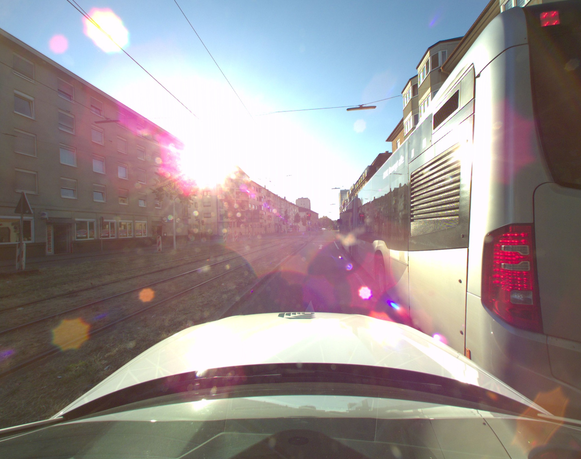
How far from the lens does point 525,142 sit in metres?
1.47

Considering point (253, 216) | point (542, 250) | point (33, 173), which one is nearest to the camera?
point (542, 250)

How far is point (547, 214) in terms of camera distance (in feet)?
4.69

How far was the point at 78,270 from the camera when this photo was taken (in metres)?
8.82

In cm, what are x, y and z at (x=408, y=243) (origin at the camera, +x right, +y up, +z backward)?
(160, -19, -301)

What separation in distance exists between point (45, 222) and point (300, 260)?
20219mm

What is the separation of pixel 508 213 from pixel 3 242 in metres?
24.5

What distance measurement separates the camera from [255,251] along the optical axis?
15.7 m

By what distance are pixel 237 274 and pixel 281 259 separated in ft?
10.7

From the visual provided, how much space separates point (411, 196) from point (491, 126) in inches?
58.1

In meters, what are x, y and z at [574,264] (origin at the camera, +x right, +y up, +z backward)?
(1.80, -0.22, -1.39)

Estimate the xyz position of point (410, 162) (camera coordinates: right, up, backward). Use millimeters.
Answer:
(1615, 892, -2968)

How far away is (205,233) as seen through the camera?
53.1 meters

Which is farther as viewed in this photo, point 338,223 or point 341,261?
point 338,223

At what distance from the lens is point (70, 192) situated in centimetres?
1908

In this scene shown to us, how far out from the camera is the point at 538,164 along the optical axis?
1451mm

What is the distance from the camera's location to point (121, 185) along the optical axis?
2350 centimetres

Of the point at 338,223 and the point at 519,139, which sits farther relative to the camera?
the point at 338,223

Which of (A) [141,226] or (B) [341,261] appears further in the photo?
(A) [141,226]

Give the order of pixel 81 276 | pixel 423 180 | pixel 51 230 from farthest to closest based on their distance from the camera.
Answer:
1. pixel 51 230
2. pixel 81 276
3. pixel 423 180

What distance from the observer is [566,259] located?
1405 millimetres

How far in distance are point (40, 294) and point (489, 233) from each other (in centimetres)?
913

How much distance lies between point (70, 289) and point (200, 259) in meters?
5.87
